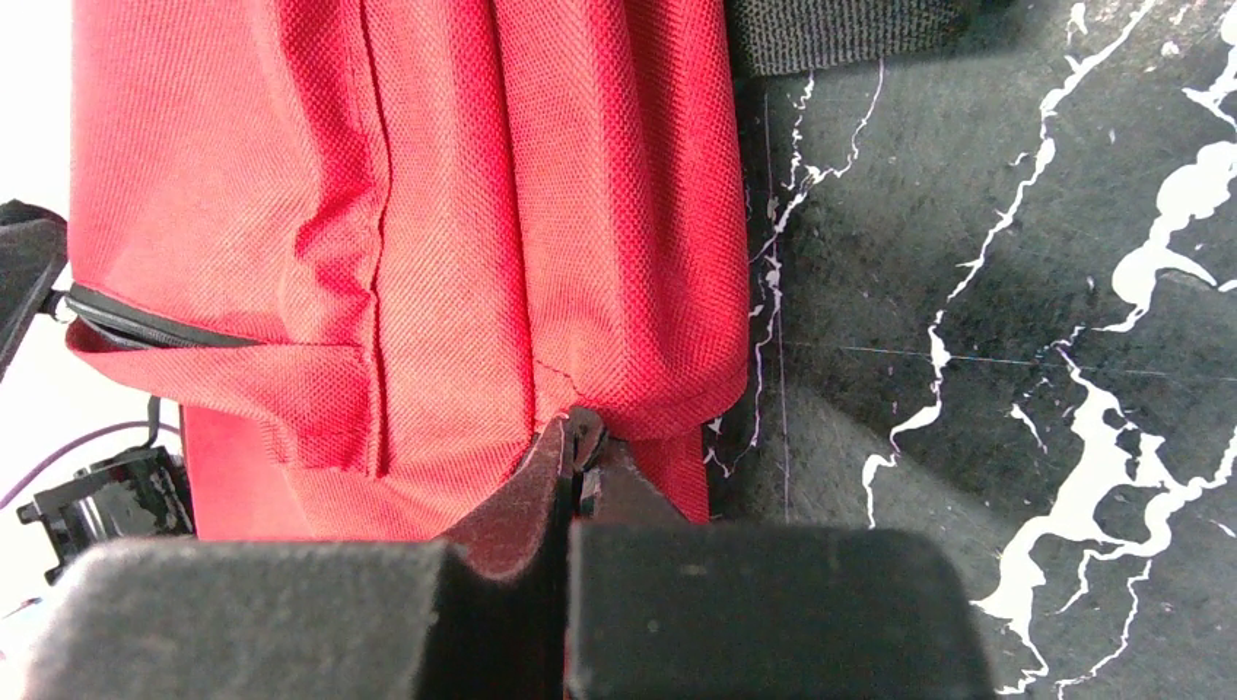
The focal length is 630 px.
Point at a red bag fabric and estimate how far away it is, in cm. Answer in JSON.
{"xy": [406, 188], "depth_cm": 14.6}
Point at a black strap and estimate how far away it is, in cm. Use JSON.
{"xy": [792, 35], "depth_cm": 12.9}
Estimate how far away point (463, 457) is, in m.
0.16
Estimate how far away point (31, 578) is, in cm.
41.0
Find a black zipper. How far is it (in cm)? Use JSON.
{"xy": [130, 328], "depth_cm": 18.0}
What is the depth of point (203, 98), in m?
0.16
